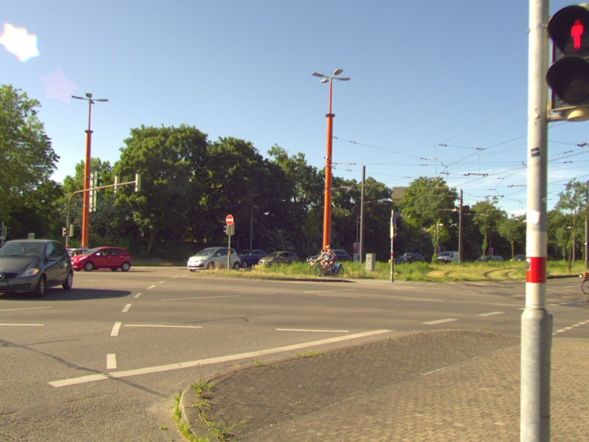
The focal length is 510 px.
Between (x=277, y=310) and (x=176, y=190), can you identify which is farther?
(x=176, y=190)

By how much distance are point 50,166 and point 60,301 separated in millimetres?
43154

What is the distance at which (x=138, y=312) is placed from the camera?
12225 millimetres

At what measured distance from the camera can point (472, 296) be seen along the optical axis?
874 inches

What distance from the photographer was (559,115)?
3005 mm

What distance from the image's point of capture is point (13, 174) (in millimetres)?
50173

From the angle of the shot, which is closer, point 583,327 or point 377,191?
point 583,327

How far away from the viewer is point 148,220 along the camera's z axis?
47.5 meters

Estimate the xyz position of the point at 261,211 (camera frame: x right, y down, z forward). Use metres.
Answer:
(-3.39, -0.98, 52.45)

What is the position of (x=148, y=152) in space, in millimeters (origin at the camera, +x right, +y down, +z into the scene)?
(-13707, -6174, 47452)

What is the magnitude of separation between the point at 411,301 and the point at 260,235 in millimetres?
44319

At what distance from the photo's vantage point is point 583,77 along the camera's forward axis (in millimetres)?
2896

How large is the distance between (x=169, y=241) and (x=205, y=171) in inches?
330

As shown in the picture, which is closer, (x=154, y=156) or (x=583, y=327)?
(x=583, y=327)

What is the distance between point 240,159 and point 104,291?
3779cm

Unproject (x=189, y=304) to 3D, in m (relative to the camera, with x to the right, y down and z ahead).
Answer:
(-3.05, 2.33, 14.62)

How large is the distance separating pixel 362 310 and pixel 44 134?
180 feet

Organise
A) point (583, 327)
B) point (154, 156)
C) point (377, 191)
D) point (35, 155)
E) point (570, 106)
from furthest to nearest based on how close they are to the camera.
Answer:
point (377, 191)
point (35, 155)
point (154, 156)
point (583, 327)
point (570, 106)

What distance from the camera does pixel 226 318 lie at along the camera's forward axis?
39.1ft

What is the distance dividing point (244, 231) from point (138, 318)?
43.2 m

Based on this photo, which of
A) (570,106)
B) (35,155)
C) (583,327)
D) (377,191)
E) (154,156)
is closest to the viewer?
(570,106)

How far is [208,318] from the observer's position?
463 inches

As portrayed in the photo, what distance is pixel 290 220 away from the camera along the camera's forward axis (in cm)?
5775
